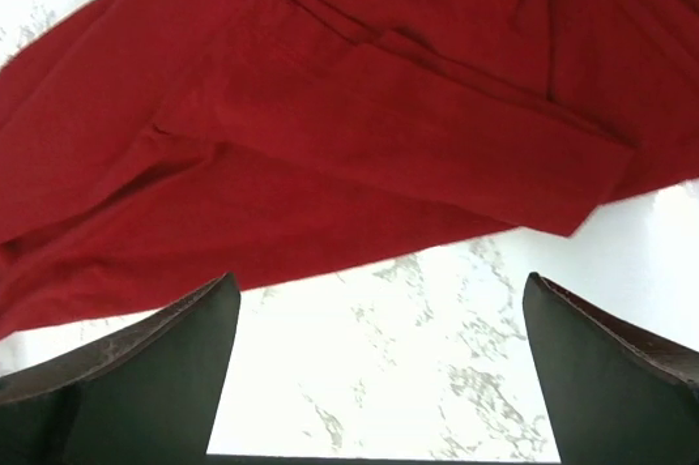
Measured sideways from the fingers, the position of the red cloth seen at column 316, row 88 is 0.030 m to the left.
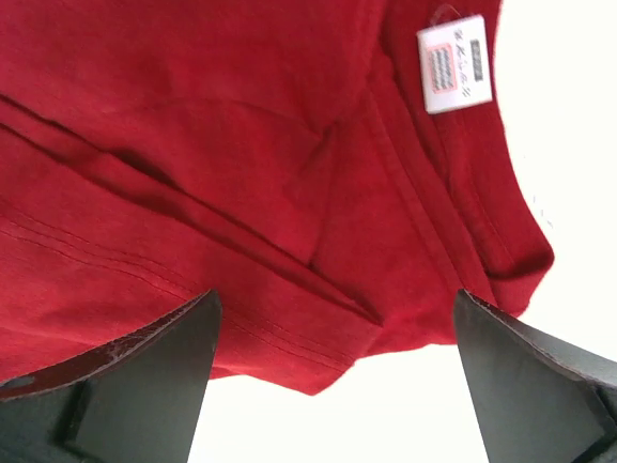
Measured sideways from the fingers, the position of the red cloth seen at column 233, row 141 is 0.032 m to the left.
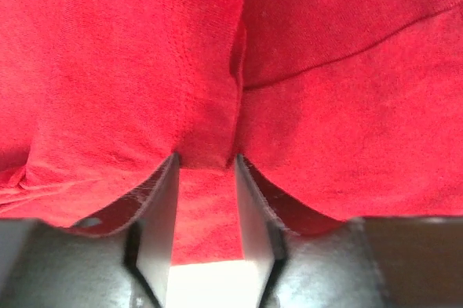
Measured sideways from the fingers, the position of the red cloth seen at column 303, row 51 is 0.039 m to the right.
